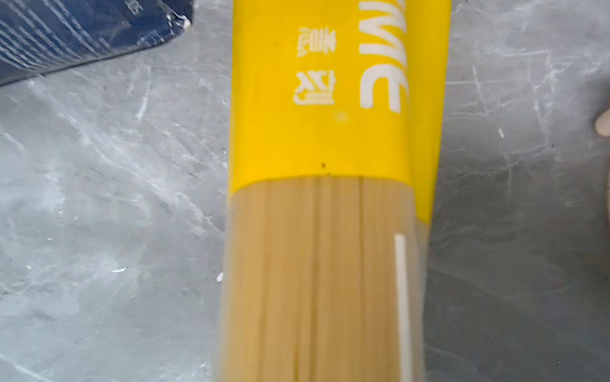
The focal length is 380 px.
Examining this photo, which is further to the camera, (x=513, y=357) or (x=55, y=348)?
(x=55, y=348)

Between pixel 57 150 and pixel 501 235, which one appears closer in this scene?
pixel 501 235

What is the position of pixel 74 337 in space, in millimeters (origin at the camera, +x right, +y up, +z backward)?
(-111, -67, -181)

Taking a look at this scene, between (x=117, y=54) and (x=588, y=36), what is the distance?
8.50 inches

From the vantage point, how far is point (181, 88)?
197 millimetres

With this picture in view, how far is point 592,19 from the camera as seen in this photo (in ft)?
0.573

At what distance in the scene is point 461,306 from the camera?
160 millimetres

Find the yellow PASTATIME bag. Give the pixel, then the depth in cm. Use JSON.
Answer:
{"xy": [332, 65], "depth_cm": 9.4}

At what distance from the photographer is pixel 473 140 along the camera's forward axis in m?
0.172

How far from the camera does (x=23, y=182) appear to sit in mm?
200

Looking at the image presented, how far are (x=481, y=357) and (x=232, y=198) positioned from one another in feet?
0.429

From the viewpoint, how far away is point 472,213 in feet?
0.545

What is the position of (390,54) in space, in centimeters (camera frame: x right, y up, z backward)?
(2.2, 3.3, -10.1)

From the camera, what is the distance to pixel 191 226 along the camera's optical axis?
18.3cm

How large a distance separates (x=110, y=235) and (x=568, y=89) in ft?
0.720

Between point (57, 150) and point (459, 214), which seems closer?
point (459, 214)

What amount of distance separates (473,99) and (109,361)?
0.202 metres

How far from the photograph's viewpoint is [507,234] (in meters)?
0.163
